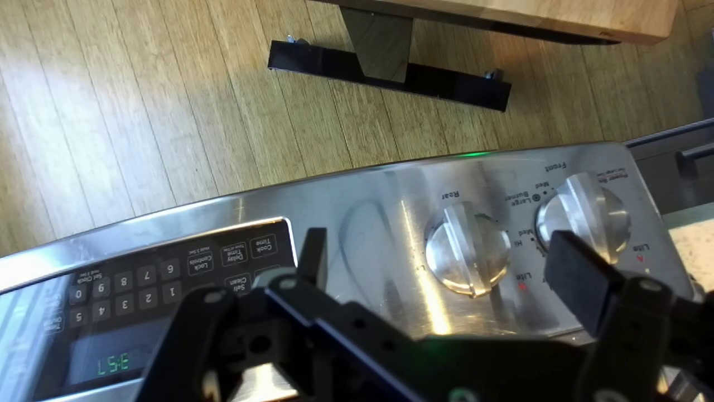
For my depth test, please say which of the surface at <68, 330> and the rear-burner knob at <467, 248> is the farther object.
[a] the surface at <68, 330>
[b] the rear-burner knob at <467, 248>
a

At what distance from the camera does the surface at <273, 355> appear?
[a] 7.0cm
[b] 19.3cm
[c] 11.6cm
c

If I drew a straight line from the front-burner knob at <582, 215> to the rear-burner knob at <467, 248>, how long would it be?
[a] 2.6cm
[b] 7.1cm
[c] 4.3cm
b

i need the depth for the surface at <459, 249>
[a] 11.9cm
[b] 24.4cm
b

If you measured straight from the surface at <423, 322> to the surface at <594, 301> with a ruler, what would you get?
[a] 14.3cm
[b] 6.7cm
a

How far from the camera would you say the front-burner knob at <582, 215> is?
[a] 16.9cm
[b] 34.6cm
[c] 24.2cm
c

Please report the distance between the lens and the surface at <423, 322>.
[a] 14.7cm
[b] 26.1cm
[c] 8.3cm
b

